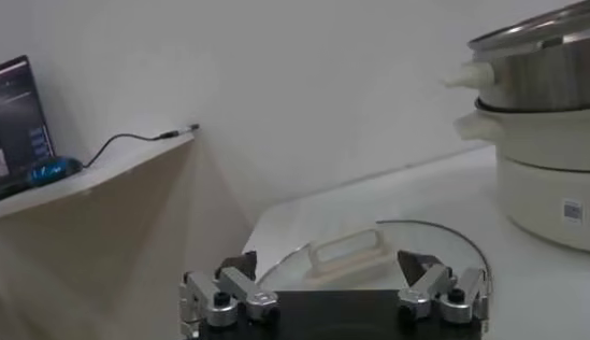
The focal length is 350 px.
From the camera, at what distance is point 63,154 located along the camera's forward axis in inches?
32.64

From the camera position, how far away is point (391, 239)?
0.477m

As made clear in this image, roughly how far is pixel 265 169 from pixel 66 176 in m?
0.365

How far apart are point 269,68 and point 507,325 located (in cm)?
58.8

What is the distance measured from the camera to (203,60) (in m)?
0.725

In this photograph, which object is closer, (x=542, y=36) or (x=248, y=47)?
(x=542, y=36)

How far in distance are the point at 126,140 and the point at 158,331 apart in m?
0.554

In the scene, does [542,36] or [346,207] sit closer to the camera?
[542,36]

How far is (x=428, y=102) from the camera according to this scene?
2.254ft

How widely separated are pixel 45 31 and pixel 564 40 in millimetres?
896

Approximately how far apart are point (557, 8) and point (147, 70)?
2.593ft

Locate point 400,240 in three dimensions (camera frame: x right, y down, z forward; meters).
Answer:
(0.142, 0.094, 0.467)

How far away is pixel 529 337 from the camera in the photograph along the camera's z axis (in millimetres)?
266

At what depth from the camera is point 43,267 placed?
0.915 m

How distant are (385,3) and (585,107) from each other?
18.07 inches

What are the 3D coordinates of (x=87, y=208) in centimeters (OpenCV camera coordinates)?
(-49.2, 9.1, 85.4)

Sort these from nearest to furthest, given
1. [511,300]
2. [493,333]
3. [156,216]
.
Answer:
[493,333]
[511,300]
[156,216]

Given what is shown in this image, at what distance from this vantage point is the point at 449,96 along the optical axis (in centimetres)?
67.8

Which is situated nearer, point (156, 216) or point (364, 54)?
point (364, 54)

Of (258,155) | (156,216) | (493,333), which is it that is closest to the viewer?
(493,333)

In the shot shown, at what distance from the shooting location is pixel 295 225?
24.84 inches

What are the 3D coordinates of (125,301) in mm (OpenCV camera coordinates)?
(-435, 338, 916)

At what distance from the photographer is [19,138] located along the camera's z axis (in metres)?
0.762
